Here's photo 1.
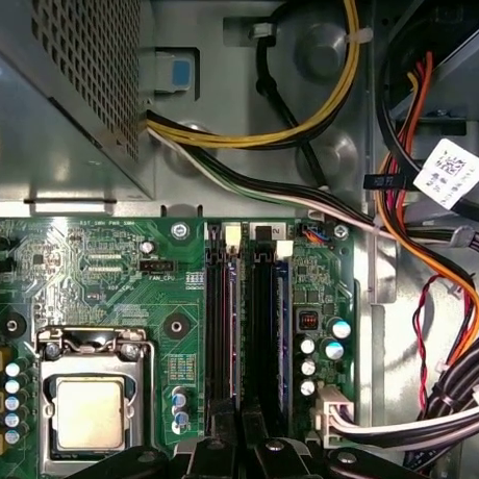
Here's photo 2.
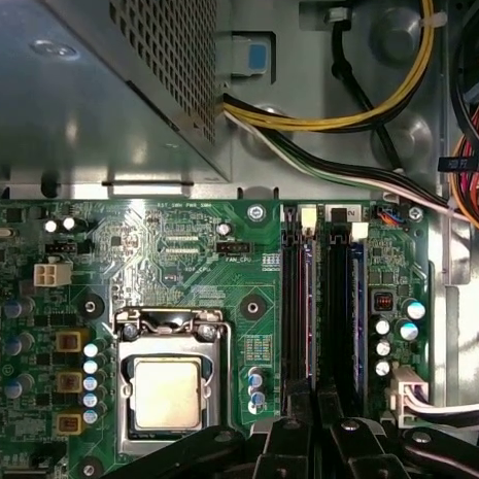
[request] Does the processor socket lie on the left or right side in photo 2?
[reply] left
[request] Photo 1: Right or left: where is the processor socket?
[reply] left
